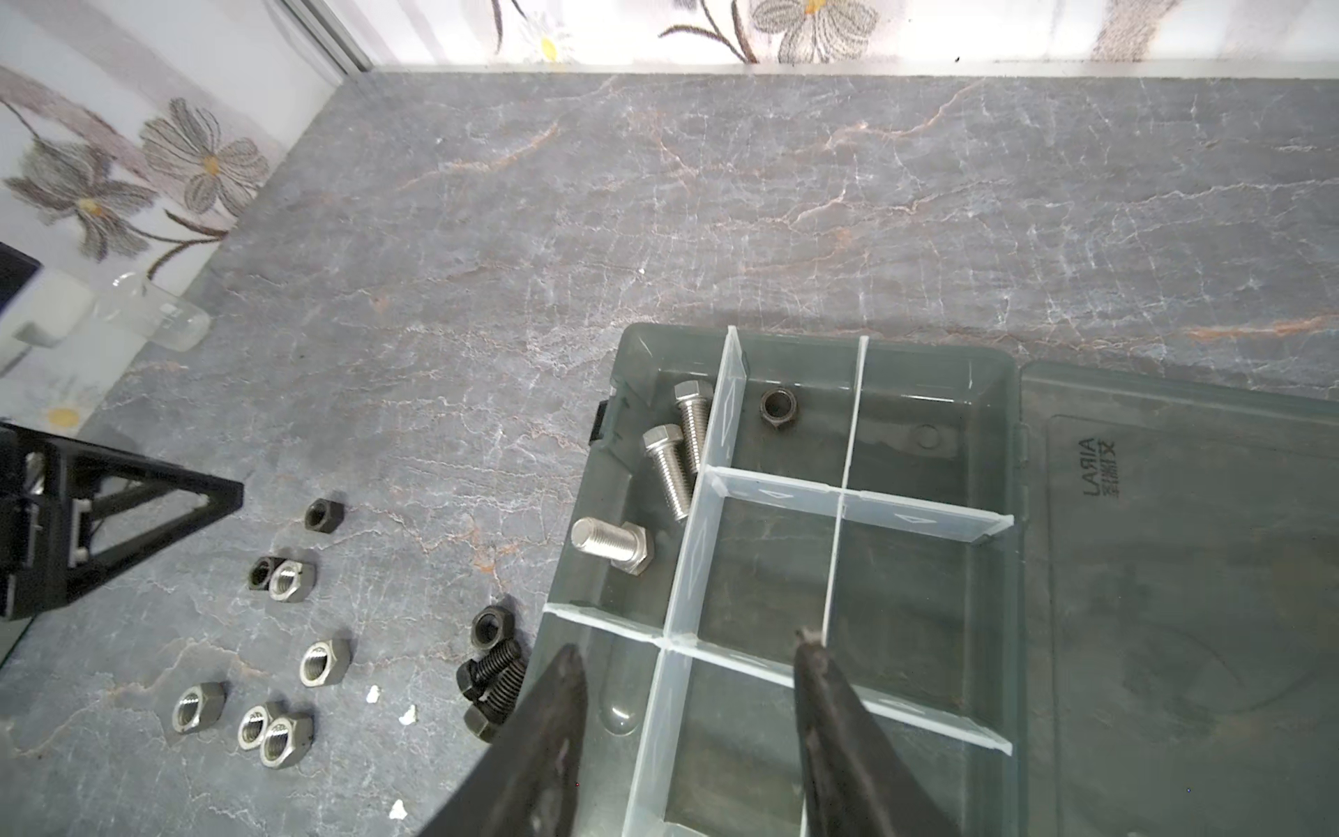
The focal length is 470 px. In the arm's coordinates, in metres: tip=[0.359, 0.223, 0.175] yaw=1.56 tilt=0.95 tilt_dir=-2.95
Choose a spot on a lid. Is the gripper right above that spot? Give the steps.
Lid: pixel (1158, 580)
Where the gripper would land: (754, 667)
Error right in the picture ≈ 0.170 m
Error up in the picture ≈ 0.032 m
Picture right, in the arm's axes = (cos(yaw), sin(yaw)) = (cos(1.56), sin(1.56)) = (0.011, 1.000)
Picture up, in the arm's axes = (-sin(yaw), cos(yaw)) = (-1.000, 0.011)
Move = error right × picture right + error up × picture up = 0.170 × (0.011, 1.000) + 0.032 × (-1.000, 0.011) = (-0.030, 0.170) m
Goal = tip + move = (0.359, 0.223) + (-0.030, 0.170) = (0.329, 0.393) m
Length of the move = √((-0.030)² + 0.170²) = 0.173 m
Lined up (within 0.02 m)? 0.173 ≥ 0.02, so no
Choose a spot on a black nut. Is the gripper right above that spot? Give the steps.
Black nut: pixel (323, 515)
Where the gripper would land: (754, 667)
Error right in the picture ≈ -0.314 m
Error up in the picture ≈ 0.086 m
Picture right, in the arm's axes = (cos(yaw), sin(yaw)) = (cos(1.56), sin(1.56)) = (0.011, 1.000)
Picture up, in the arm's axes = (-sin(yaw), cos(yaw)) = (-1.000, 0.011)
Move = error right × picture right + error up × picture up = -0.314 × (0.011, 1.000) + 0.086 × (-1.000, 0.011) = (-0.089, -0.313) m
Goal = tip + move = (0.359, 0.223) + (-0.089, -0.313) = (0.270, -0.090) m
Length of the move = √((-0.089)² + (-0.313)²) = 0.325 m
Lined up (within 0.02 m)? 0.325 ≥ 0.02, so no
